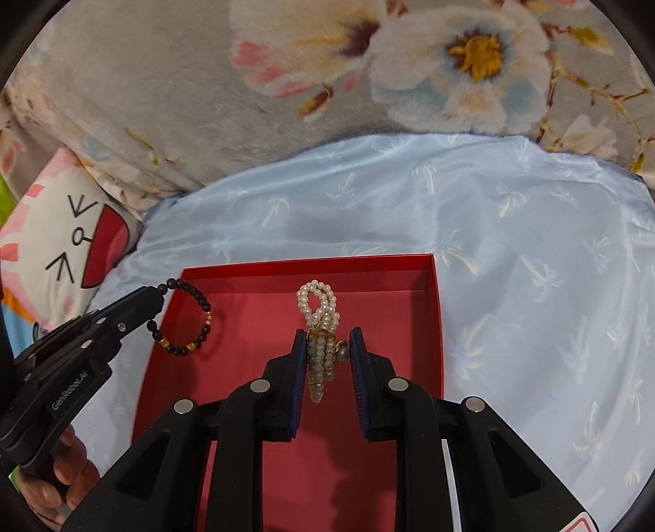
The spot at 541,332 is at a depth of 147 mm.
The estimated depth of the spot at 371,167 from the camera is 272 mm.
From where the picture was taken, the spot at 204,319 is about 253 mm away.
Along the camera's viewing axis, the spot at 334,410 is 174 mm out.
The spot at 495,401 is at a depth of 139 mm.
